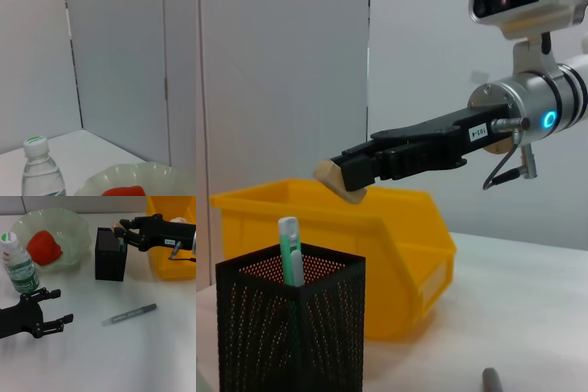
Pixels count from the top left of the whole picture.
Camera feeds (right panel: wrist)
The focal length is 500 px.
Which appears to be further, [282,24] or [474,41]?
[474,41]

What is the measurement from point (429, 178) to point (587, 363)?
1.722 ft

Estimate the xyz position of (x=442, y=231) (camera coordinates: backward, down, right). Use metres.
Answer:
(-0.545, 0.038, 0.056)

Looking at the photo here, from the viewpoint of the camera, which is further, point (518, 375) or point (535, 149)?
point (535, 149)

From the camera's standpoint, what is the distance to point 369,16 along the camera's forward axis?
0.89 m

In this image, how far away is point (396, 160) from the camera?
0.33 metres

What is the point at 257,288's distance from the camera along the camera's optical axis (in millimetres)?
301

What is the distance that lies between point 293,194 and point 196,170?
11.3 cm

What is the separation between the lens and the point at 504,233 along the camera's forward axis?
917mm

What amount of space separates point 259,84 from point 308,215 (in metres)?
0.26

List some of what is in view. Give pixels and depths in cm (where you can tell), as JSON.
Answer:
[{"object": "art knife", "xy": [290, 252], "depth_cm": 36.3}, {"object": "eraser", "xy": [339, 176]}]

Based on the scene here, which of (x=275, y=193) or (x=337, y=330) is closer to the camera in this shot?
(x=337, y=330)

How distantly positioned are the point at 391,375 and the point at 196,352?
0.558ft

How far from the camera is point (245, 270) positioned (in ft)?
1.13

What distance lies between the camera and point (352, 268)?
0.33 meters

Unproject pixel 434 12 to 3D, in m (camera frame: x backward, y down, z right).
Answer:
(-0.873, -0.318, 0.074)

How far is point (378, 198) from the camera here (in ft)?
1.84

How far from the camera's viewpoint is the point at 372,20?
895 millimetres
